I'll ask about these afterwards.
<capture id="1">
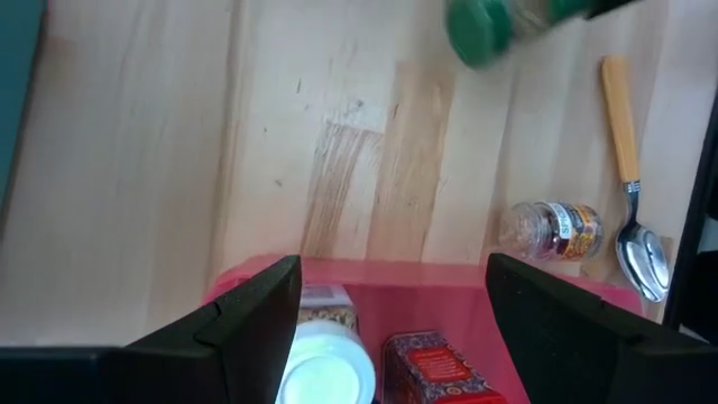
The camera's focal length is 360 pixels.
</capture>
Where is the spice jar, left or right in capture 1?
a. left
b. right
b

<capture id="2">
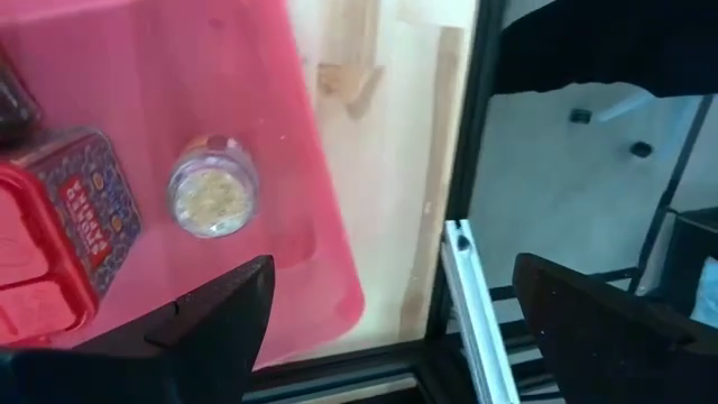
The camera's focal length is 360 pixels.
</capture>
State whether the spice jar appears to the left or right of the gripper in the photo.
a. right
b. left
b

